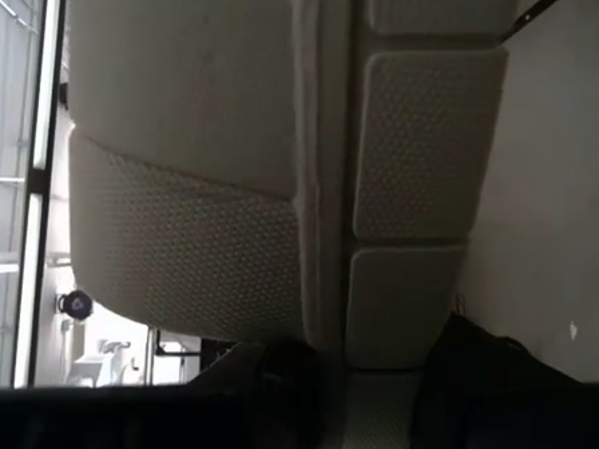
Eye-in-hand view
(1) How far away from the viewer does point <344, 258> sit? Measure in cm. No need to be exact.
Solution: 7 cm.
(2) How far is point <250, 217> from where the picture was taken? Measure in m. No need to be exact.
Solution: 0.07 m.
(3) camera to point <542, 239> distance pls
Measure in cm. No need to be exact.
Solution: 185 cm.
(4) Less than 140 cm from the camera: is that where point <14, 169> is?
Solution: No.
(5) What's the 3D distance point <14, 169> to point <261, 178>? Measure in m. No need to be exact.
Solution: 3.50 m.
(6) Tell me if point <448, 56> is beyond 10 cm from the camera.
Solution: No.
